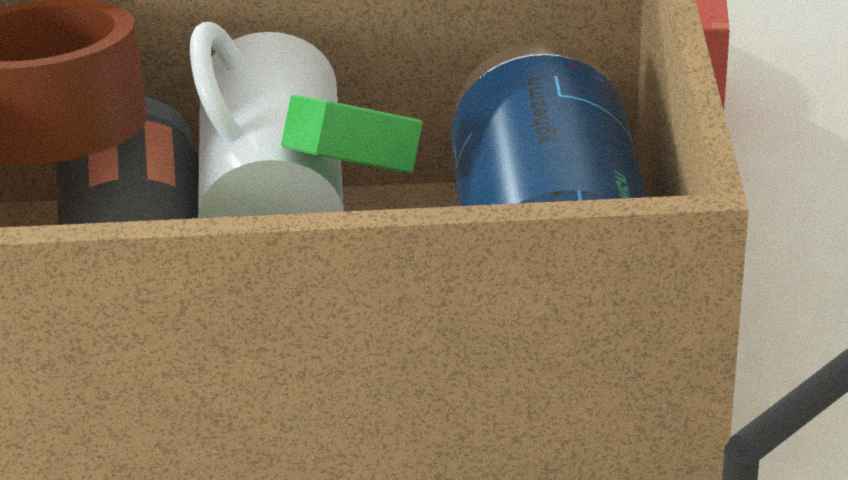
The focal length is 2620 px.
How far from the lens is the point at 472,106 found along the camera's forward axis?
126.1 cm

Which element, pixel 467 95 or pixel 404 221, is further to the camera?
pixel 467 95

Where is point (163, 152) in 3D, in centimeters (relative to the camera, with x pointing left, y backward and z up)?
(12.6, -127.1, 4.2)

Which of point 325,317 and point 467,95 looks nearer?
point 325,317

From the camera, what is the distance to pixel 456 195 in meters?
1.385

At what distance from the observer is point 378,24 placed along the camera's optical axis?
4.359 feet

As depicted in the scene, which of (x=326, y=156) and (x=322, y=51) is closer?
(x=326, y=156)

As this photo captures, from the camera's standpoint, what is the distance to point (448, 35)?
4.381 feet

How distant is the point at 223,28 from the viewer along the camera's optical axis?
1325 millimetres

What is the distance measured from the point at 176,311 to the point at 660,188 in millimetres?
289

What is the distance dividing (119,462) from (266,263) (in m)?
0.131

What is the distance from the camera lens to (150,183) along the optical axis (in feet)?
4.116

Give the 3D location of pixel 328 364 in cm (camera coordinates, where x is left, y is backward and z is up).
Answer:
(4.1, -113.9, -5.4)

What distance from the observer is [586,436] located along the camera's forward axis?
117.5cm

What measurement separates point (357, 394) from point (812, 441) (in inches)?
9.10

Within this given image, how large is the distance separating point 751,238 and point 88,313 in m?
0.398

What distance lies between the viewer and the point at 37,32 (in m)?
1.279
